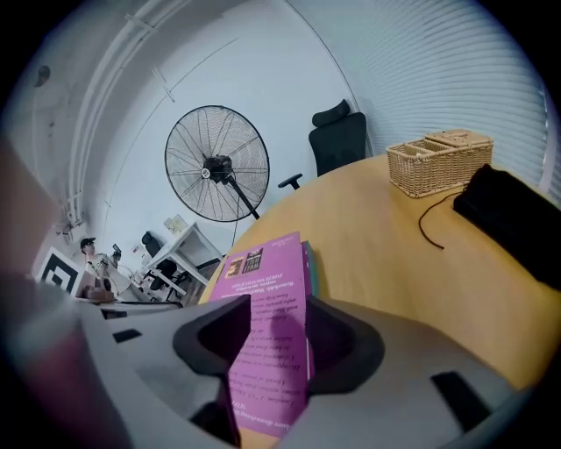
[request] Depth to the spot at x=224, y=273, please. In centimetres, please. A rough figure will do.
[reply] 22 cm.
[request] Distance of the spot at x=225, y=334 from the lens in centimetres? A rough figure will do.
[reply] It's about 6 cm away.
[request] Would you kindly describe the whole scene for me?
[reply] The view looks over a curved, light wooden table with a purple-pink book, a woven basket and a black cloth-like item with a cord on it. Behind the table are a black office chair, a large black fan and window blinds. Further back on the left, a person in a cap is near a white desk in a white-walled room.
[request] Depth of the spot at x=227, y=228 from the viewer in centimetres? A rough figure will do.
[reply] About 159 cm from the camera.
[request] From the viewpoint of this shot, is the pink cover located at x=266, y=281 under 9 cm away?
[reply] no
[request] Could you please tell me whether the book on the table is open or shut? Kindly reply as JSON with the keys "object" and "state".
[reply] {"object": "book", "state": "shut"}
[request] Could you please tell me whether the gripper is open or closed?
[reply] Open, with a gap between the fingers.
